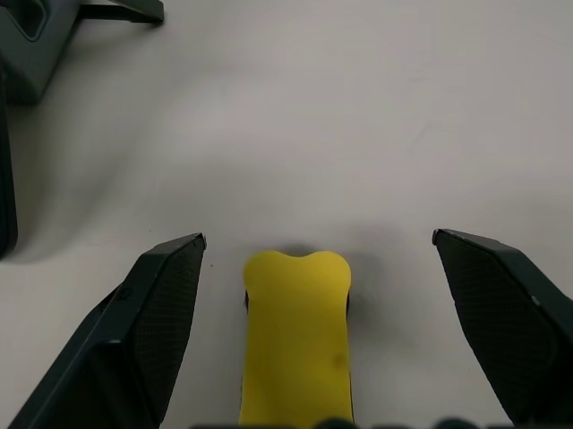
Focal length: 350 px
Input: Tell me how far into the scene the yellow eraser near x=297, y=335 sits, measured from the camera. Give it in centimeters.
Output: It's 10.6 centimeters away.
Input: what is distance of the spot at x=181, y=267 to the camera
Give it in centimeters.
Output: Depth: 8.4 centimeters.
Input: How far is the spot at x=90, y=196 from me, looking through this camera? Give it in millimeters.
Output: Its depth is about 146 millimeters.
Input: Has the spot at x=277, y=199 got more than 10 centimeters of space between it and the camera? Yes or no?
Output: yes
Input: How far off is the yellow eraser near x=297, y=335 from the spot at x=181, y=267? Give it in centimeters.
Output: approx 4.3 centimeters
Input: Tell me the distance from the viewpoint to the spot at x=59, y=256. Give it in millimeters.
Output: 136 millimeters or so.
